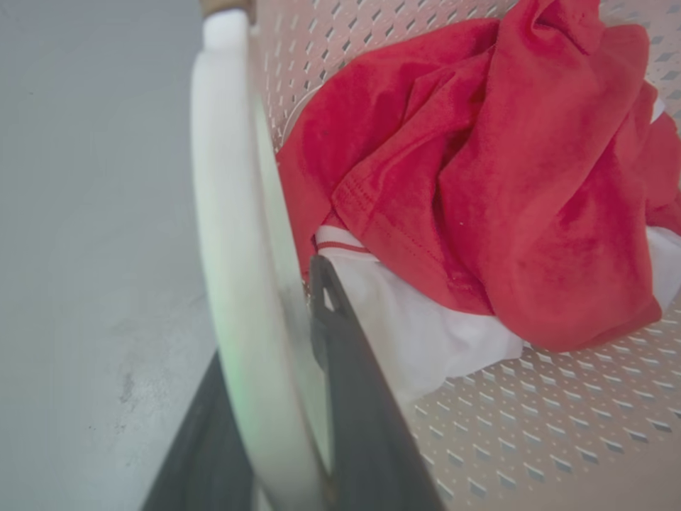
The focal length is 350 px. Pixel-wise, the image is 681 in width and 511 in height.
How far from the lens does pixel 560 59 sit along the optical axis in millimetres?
185

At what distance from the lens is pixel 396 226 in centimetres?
18.8

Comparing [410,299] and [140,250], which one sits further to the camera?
[140,250]

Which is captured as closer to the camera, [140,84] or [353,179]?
[353,179]

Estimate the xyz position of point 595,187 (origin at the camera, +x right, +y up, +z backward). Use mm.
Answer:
(135, 37, -195)

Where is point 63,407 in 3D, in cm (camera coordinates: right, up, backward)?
(-19.1, -10.6, -22.3)

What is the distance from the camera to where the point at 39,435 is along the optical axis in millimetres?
221

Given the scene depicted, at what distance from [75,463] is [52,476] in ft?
0.068

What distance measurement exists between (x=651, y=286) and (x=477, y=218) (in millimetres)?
109

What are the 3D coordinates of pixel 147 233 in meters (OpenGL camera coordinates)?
(-0.140, 0.016, -0.242)

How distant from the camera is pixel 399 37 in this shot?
205mm

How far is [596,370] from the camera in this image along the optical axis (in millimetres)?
204

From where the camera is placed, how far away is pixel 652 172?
0.699 feet

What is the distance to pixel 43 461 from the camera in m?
0.223

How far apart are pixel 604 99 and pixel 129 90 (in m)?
0.301

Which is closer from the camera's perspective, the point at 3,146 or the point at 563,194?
the point at 563,194

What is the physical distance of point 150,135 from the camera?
24.6 centimetres

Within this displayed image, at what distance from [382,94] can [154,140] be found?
0.560 ft

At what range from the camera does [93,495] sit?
0.231 m

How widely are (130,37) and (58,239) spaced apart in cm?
16.0

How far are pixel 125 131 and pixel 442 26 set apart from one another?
0.230 m
